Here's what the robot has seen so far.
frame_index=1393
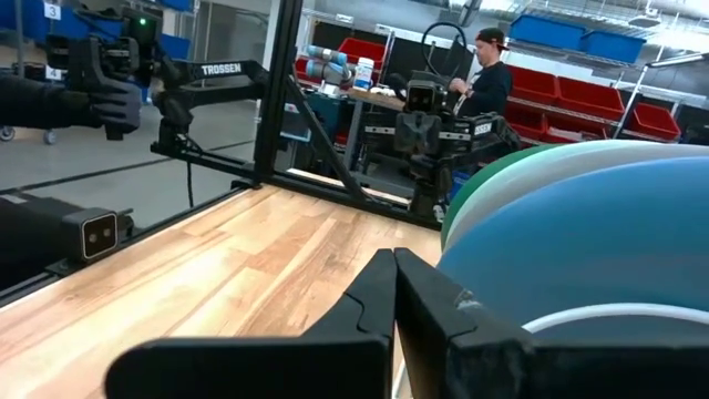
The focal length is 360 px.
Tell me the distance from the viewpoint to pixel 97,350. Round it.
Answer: About 11 inches.
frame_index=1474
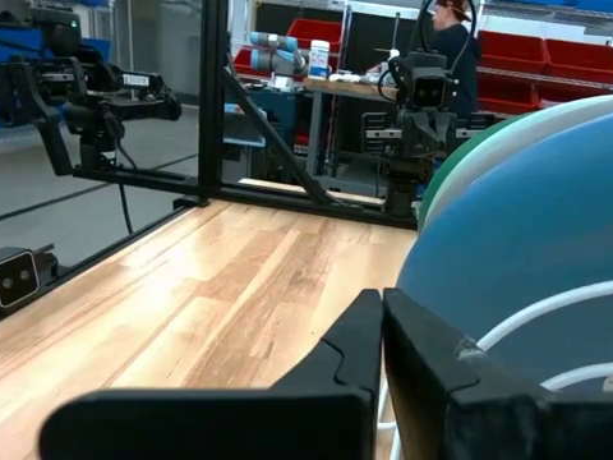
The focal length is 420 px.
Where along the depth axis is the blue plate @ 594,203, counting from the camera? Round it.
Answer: About 5 inches.
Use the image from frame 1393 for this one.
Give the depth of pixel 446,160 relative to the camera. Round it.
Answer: About 28 inches.
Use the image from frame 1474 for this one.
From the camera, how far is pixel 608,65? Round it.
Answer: About 115 inches.
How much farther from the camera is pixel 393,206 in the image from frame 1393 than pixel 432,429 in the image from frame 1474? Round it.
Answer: 28 inches.
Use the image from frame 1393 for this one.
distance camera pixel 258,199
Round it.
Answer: About 27 inches.
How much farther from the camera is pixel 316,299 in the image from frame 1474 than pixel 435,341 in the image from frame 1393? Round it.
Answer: 16 inches.
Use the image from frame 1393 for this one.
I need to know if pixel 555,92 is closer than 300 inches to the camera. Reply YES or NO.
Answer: YES.
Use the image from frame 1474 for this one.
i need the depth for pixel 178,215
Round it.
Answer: About 27 inches.
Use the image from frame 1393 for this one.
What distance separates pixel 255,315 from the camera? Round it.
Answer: About 15 inches.
